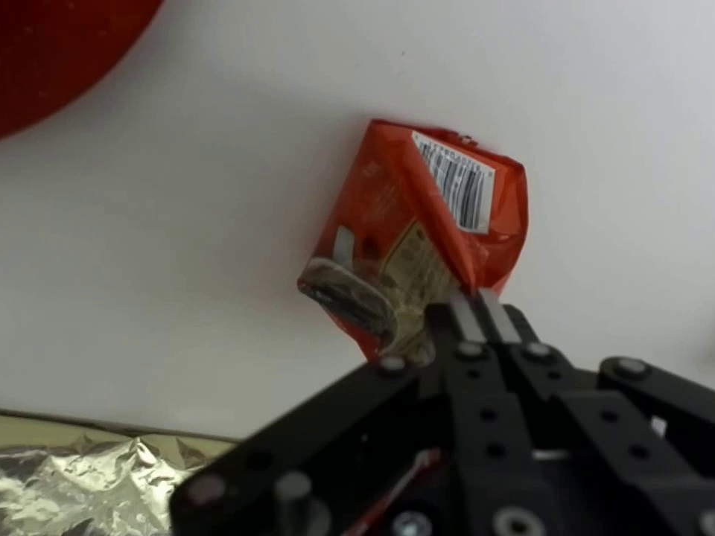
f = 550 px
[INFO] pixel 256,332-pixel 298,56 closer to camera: Pixel 298,56.
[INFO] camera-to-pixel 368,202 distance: 18.8 cm.
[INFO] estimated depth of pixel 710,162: 25.1 cm.
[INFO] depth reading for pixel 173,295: 28.1 cm.
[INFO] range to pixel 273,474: 8.9 cm.
